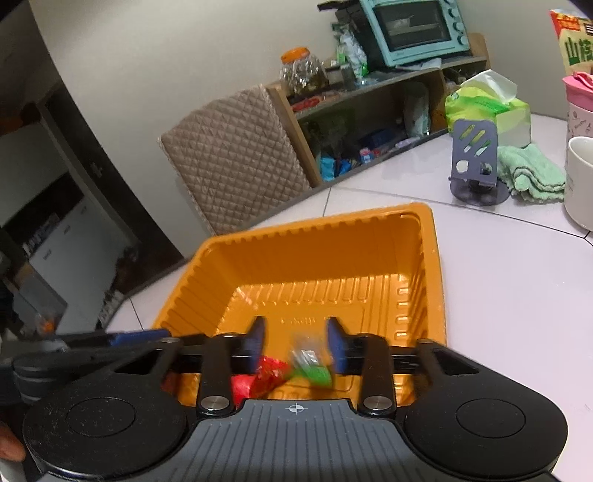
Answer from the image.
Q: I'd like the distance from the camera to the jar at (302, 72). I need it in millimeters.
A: Looks like 848 mm.
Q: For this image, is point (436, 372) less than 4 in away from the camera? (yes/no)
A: yes
